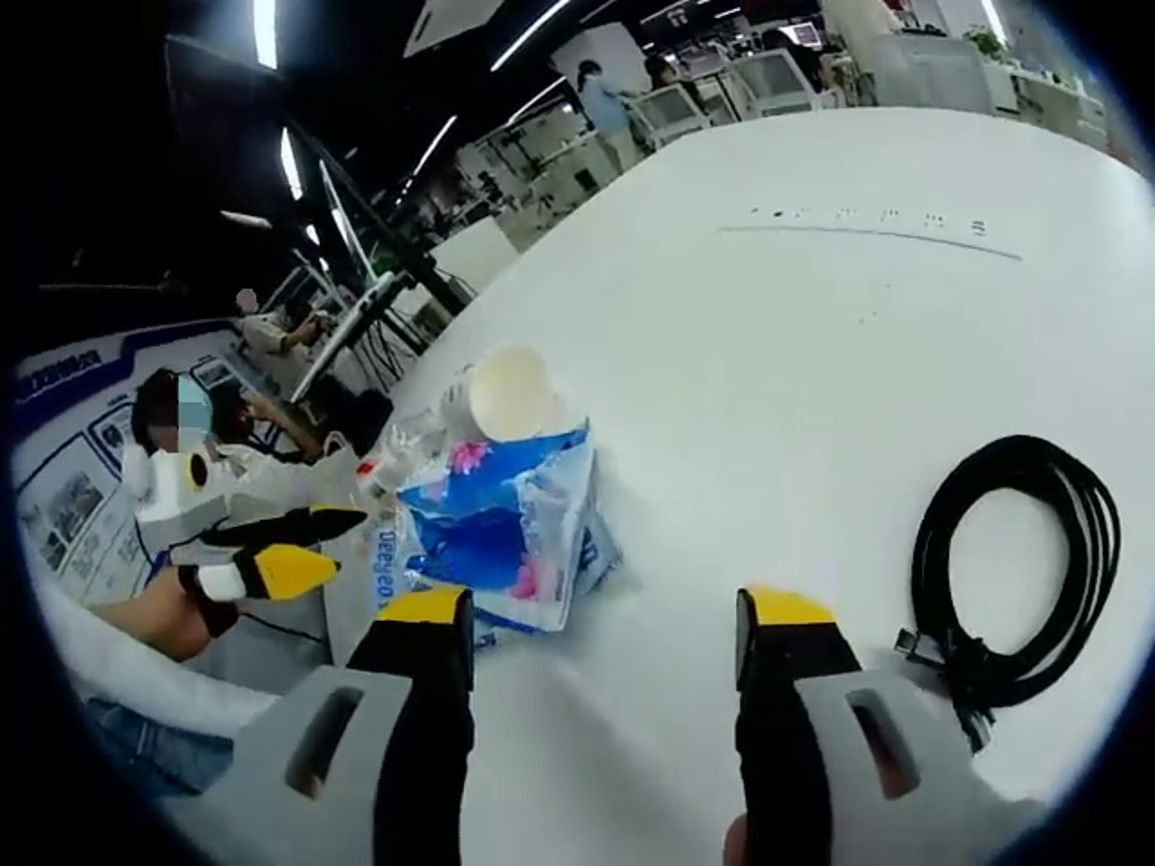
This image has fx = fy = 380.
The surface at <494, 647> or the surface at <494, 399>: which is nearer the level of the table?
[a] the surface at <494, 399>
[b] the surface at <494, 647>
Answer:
b
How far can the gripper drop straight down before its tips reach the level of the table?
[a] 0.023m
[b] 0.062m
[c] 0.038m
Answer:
c
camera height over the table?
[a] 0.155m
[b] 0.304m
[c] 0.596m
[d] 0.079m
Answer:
a
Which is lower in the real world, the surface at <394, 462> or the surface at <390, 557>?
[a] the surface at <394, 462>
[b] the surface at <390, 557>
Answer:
b
